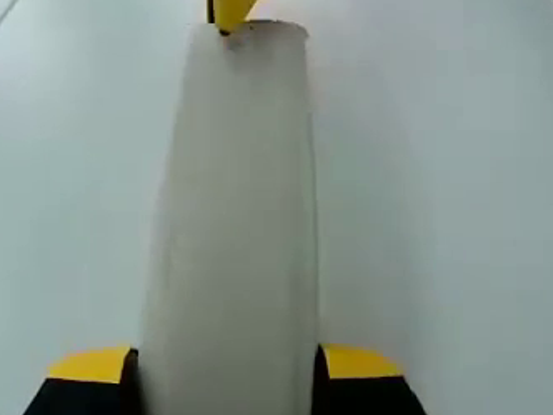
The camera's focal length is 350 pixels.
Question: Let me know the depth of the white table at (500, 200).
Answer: 149 millimeters

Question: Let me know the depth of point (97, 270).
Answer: 141 millimeters

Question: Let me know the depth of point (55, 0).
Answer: 238 millimeters

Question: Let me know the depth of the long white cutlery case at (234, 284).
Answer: 101 millimeters

